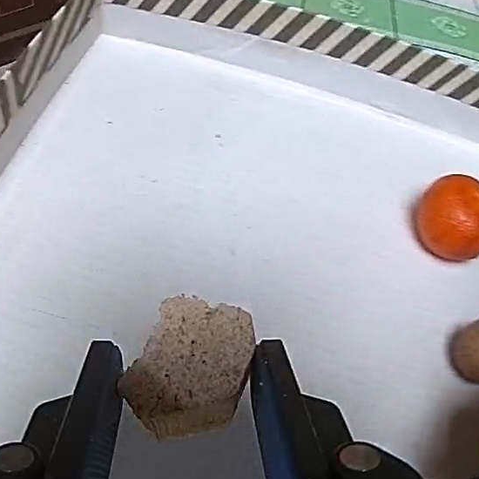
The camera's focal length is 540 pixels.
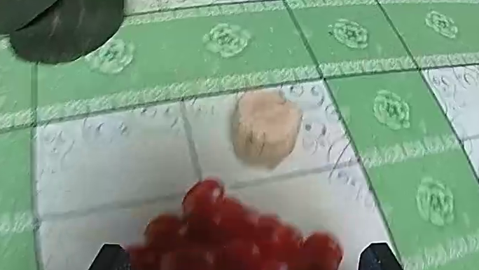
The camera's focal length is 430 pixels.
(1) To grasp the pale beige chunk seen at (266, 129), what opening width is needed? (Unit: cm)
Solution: Something like 2.7 cm.
